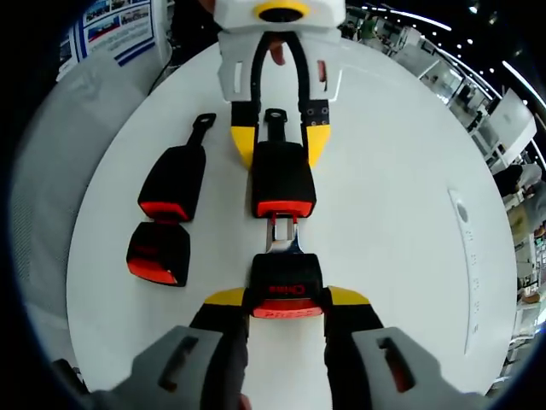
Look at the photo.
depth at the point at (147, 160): 173 mm
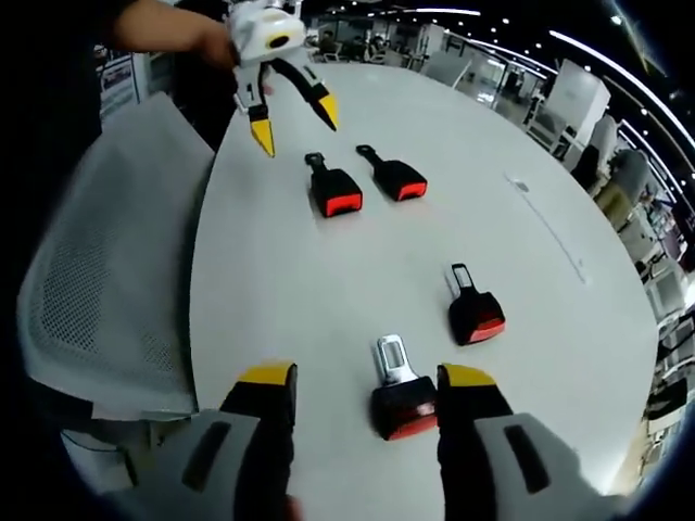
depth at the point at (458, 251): 264 mm
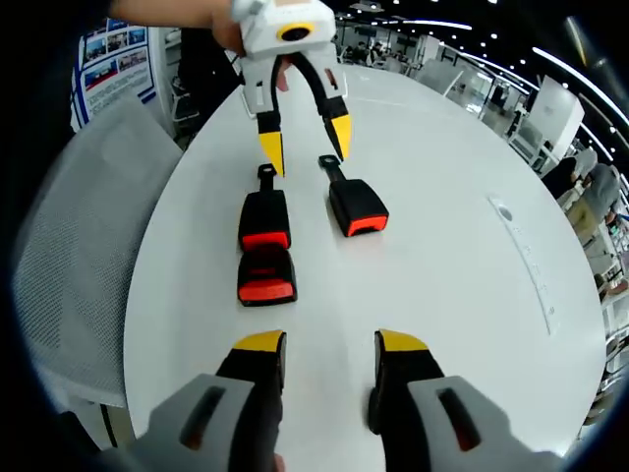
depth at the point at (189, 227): 222 mm
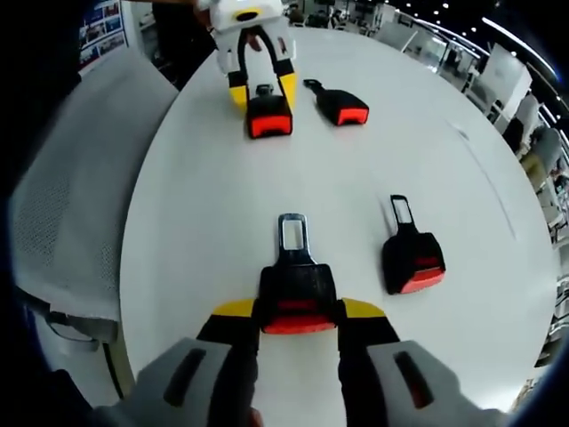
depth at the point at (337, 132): 215 mm
